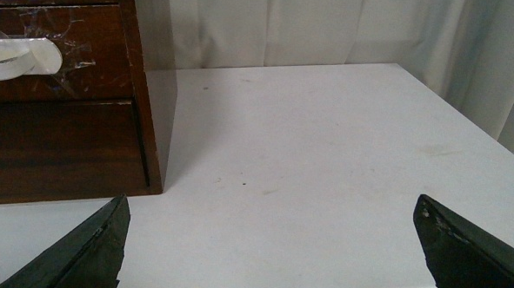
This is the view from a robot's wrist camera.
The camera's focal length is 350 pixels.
**what's the side-to-side gap from the fingers to the drawer at (23, 151)
Measure in mm.**
Close to 211 millimeters left.

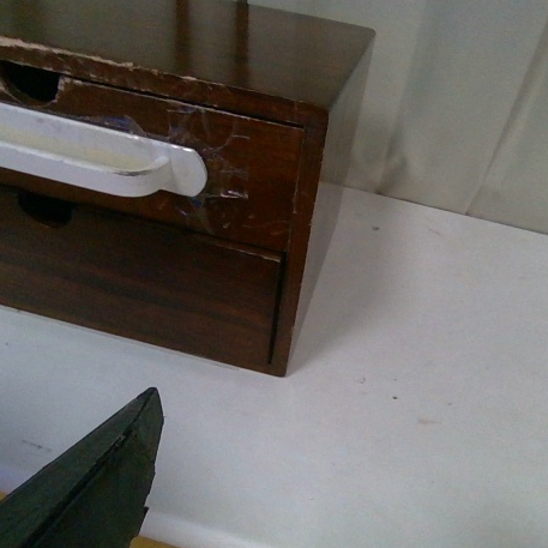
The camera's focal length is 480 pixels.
**what's the side-to-side gap from the fingers to the drawer at (107, 270)
Measure in mm.**
Close to 155 millimeters left.

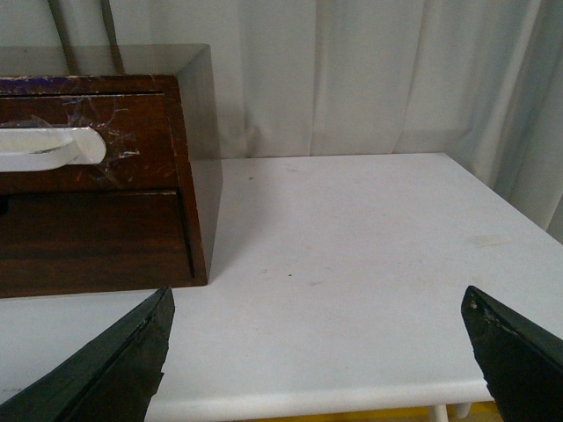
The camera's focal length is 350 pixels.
**what's the side-to-side gap from the fingers to the drawer at (79, 242)
Measure in mm.**
Close to 200 millimeters left.

